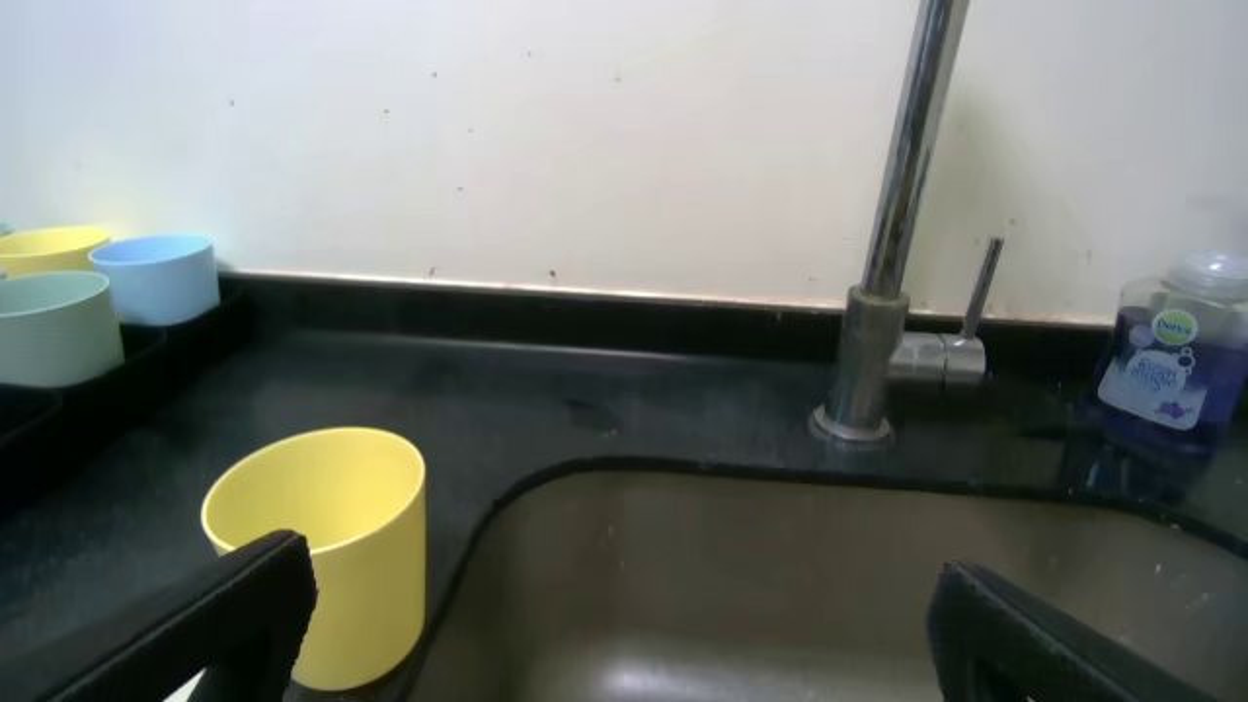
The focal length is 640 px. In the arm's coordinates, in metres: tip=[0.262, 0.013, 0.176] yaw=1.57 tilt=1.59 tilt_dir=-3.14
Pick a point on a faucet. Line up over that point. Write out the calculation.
Faucet: at (882, 351)
Where the gripper would land: below the image
Gap right in the image ≈ 0.159 m
Gap up in the image ≈ 0.291 m
Image right, in the arm's axes = (cos(yaw), sin(yaw)) = (cos(1.57), sin(1.57)) = (0.001, 1.000)
Image up, in the arm's axes = (-sin(yaw), cos(yaw)) = (-1.000, 0.001)
Move = gap right × image right + gap up × image up = 0.159 × (0.001, 1.000) + 0.291 × (-1.000, 0.001) = (-0.291, 0.159) m
Goal = tip + move = (0.262, 0.013) + (-0.291, 0.159) = (-0.029, 0.172) m
Distance to move = √((-0.291)² + 0.159²) = 0.332 m
Lined up to begin with (within 0.02 m)? 0.332 ≥ 0.02, so no
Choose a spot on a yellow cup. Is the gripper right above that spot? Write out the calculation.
Yellow cup: at (332, 484)
Where the gripper would land: below the image
Gap right in the image ≈ -0.130 m
Gap up in the image ≈ 0.145 m
Image right, in the arm's axes = (cos(yaw), sin(yaw)) = (cos(1.57), sin(1.57)) = (0.001, 1.000)
Image up, in the arm's axes = (-sin(yaw), cos(yaw)) = (-1.000, 0.001)
Move = gap right × image right + gap up × image up = -0.130 × (0.001, 1.000) + 0.145 × (-1.000, 0.001) = (-0.145, -0.130) m
Goal = tip + move = (0.262, 0.013) + (-0.145, -0.130) = (0.117, -0.117) m
Distance to move = √((-0.145)² + (-0.130)²) = 0.195 m
Lined up (within 0.02 m)? 0.195 ≥ 0.02, so no
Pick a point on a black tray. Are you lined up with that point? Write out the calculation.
Black tray: at (88, 410)
Where the gripper would land: below the image
Gap right in the image ≈ -0.327 m
Gap up in the image ≈ 0.243 m
Image right, in the arm's axes = (cos(yaw), sin(yaw)) = (cos(1.57), sin(1.57)) = (0.001, 1.000)
Image up, in the arm's axes = (-sin(yaw), cos(yaw)) = (-1.000, 0.001)
Move = gap right × image right + gap up × image up = -0.327 × (0.001, 1.000) + 0.243 × (-1.000, 0.001) = (-0.243, -0.327) m
Goal = tip + move = (0.262, 0.013) + (-0.243, -0.327) = (0.019, -0.314) m
Distance to move = √((-0.243)² + (-0.327)²) = 0.407 m
Lined up (within 0.02 m)? 0.407 ≥ 0.02, so no
